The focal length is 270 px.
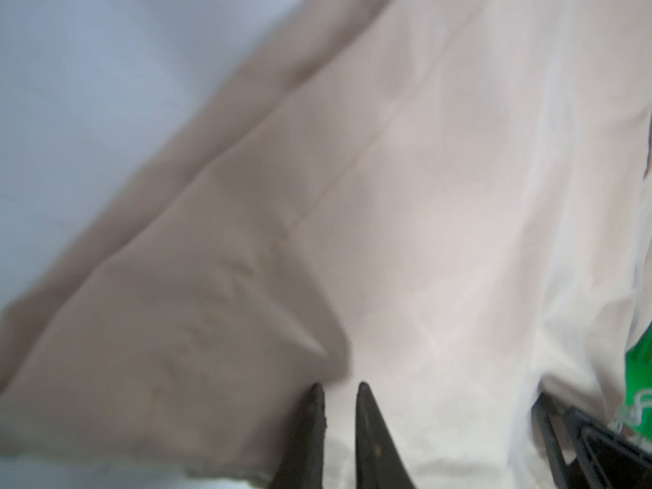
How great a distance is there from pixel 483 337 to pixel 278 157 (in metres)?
0.12

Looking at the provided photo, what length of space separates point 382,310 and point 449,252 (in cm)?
3.6

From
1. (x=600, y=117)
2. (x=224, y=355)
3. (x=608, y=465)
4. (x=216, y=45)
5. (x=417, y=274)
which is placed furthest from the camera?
(x=608, y=465)

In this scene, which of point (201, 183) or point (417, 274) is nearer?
point (201, 183)

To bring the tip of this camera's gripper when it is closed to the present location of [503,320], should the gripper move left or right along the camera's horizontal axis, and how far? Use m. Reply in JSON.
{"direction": "right", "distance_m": 0.085}

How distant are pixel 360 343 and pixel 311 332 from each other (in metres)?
0.02

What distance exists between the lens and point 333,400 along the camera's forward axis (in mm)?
101

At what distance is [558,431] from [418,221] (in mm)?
281

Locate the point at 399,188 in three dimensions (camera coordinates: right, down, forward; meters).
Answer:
(0.025, -0.018, 0.090)

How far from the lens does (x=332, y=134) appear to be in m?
0.07

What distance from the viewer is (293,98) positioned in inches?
2.60

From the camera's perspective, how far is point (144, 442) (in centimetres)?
7.0

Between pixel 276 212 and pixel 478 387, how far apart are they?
134 mm

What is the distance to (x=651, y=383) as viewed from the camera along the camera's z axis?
1.224 ft

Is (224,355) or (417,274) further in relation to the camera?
(417,274)

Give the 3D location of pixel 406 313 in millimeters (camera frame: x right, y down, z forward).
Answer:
(32, 26, 109)

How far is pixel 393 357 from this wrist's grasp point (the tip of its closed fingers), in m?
0.03

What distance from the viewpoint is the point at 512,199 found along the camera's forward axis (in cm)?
11.9

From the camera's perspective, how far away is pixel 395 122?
8.2cm

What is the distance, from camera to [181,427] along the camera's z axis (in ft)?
0.24

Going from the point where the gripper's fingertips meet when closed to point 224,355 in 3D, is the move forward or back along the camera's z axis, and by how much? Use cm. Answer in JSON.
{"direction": "back", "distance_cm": 1.9}

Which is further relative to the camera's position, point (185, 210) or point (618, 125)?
point (618, 125)

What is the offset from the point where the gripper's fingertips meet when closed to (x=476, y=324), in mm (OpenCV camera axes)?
(67, -13, 32)

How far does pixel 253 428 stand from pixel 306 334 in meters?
0.03

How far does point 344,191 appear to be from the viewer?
0.265 ft

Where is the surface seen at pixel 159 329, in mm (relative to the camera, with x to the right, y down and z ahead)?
(-38, 18, 66)

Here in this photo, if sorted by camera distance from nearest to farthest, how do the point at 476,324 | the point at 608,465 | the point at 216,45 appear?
the point at 216,45
the point at 476,324
the point at 608,465
